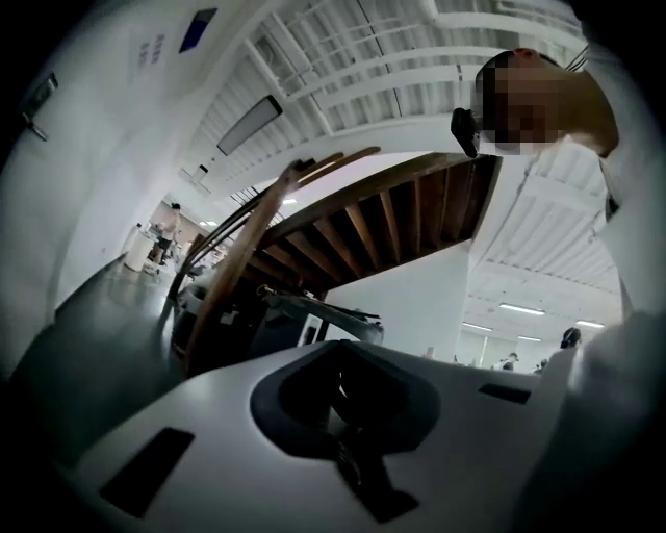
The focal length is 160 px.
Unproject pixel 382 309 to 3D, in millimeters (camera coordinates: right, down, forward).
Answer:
(577, 551, 1867)

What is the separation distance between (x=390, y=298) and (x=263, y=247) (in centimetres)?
155.7

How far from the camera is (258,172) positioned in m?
2.114

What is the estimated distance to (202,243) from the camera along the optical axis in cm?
203.8

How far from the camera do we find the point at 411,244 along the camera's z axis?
1724 millimetres

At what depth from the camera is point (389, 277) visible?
6.539 feet

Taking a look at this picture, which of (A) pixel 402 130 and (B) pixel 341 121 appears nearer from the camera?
(A) pixel 402 130

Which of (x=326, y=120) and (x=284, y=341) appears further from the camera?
(x=326, y=120)

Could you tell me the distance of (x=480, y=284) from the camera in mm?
2519

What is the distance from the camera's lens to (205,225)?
4875mm

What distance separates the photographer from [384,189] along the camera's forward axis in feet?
3.332

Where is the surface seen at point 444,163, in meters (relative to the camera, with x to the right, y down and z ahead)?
(0.769, -0.719, 0.861)

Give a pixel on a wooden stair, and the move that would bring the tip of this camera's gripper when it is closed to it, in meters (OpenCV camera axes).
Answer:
(355, 208), offset (0.149, -0.516, 1.117)

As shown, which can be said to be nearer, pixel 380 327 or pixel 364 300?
pixel 380 327

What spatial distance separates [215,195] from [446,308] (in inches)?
219.36

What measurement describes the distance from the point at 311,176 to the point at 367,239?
31.99 inches

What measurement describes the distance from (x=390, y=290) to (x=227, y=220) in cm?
238.5

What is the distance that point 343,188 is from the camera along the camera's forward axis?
3.756 ft
